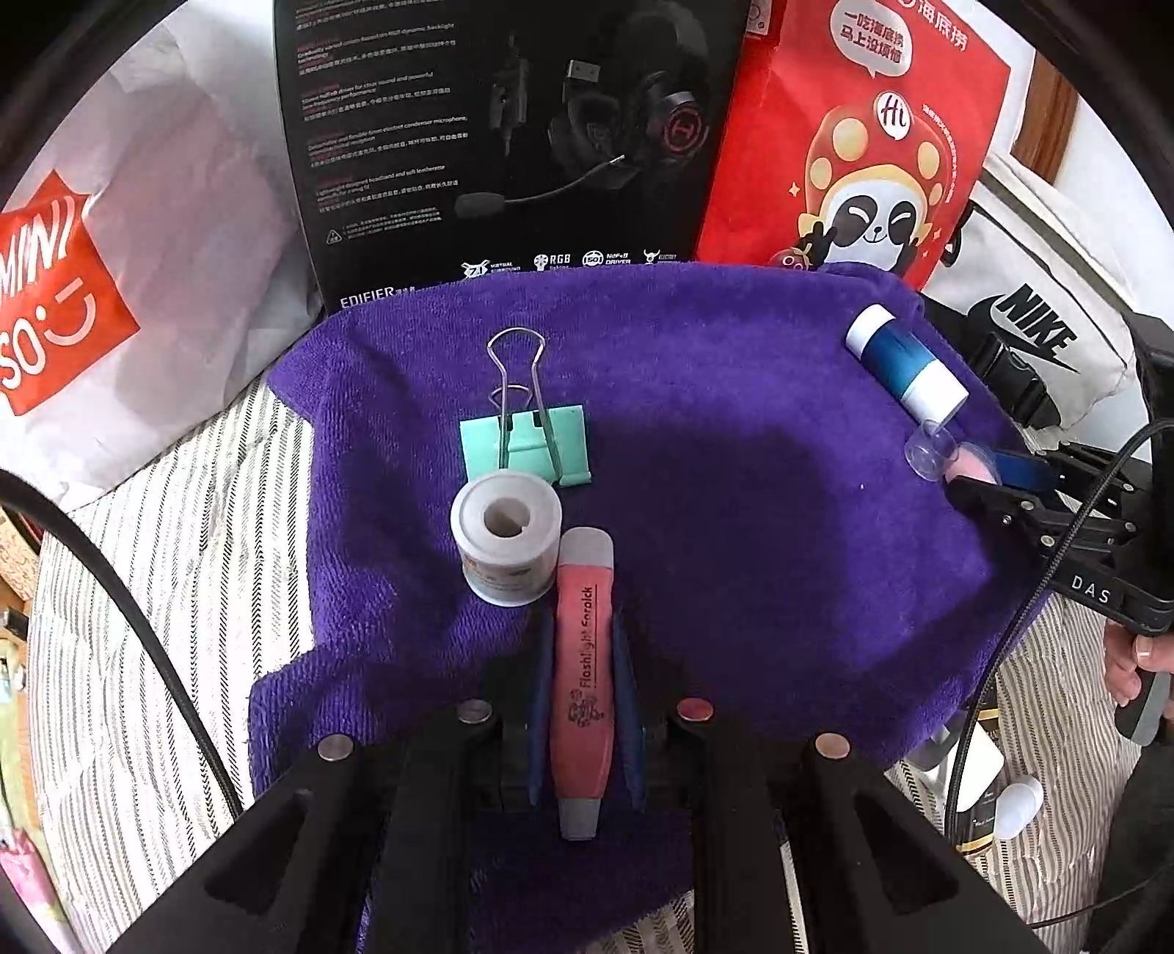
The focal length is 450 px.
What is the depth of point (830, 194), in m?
0.181
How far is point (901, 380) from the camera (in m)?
0.188
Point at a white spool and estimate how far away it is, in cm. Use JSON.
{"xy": [507, 543], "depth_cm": 10.9}
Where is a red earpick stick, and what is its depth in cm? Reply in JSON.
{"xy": [582, 682], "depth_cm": 10.7}
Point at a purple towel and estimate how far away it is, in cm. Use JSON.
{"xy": [734, 478], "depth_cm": 16.2}
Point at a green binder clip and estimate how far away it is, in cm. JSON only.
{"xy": [525, 444], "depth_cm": 14.3}
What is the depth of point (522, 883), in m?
0.087
